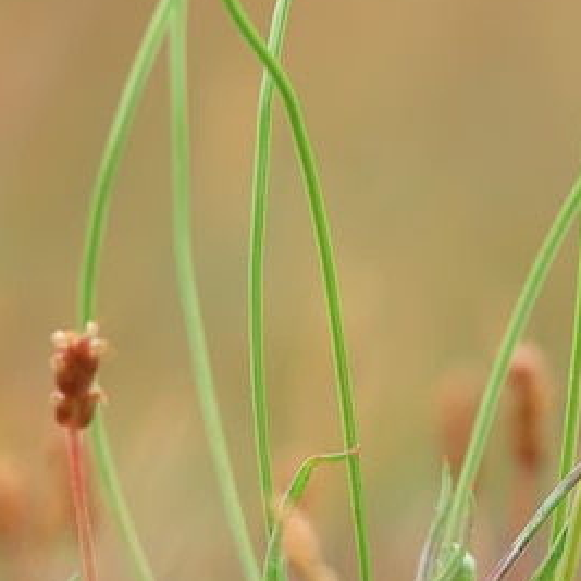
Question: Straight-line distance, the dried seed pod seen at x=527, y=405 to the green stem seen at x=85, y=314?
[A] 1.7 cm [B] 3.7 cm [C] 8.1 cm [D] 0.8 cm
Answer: [C] 8.1 cm

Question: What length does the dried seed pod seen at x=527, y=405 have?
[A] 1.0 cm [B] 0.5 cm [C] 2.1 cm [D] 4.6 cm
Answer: [C] 2.1 cm

